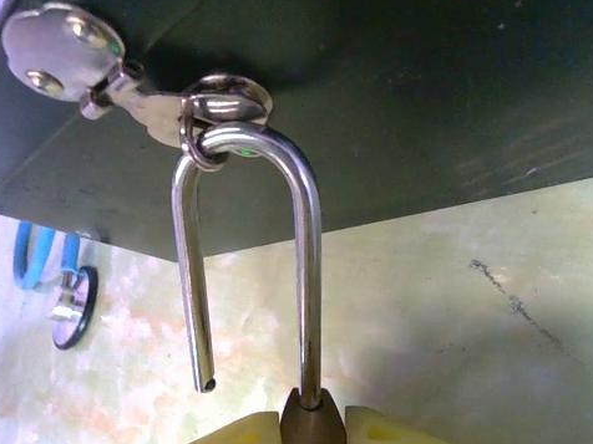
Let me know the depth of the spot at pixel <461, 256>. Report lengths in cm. About 10.1 cm.
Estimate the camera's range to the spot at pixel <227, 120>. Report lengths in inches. About 2.9 in.
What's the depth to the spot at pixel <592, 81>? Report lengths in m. About 0.061 m.
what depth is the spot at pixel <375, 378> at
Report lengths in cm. About 10.7 cm.
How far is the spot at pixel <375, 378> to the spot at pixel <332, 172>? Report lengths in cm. About 4.8 cm.
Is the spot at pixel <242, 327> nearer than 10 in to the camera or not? Yep.
